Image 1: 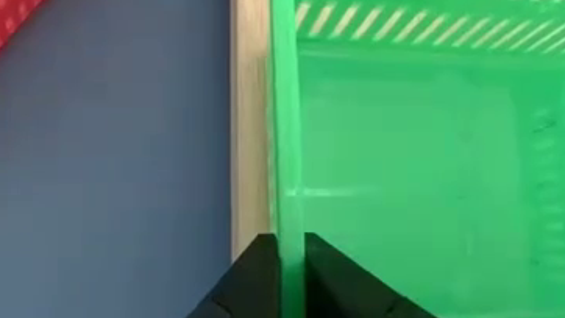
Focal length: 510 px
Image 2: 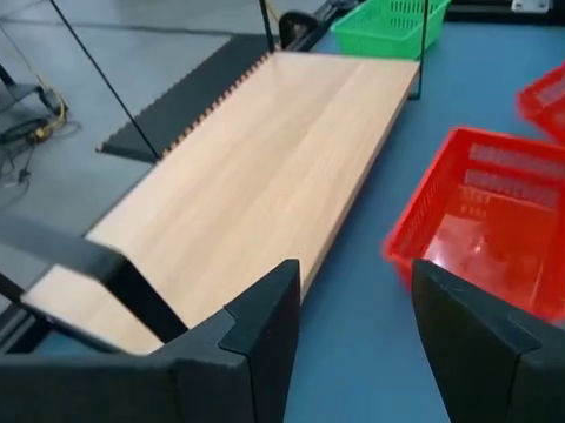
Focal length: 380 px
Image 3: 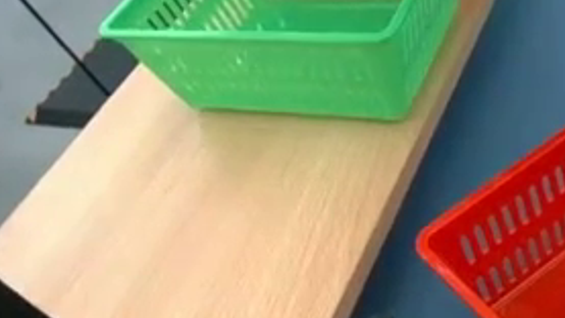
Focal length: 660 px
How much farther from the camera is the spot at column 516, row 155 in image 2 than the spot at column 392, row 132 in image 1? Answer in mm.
139mm.
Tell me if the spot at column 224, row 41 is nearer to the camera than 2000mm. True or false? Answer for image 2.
False.
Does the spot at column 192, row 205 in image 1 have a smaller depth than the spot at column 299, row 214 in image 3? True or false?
True.
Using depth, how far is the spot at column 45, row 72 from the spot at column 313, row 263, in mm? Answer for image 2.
3885mm.
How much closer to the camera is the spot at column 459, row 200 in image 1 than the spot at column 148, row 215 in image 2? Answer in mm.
155mm.
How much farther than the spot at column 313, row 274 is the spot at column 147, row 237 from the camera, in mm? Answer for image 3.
52mm.
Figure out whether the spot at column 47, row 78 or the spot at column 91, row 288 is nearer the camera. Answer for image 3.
The spot at column 91, row 288.
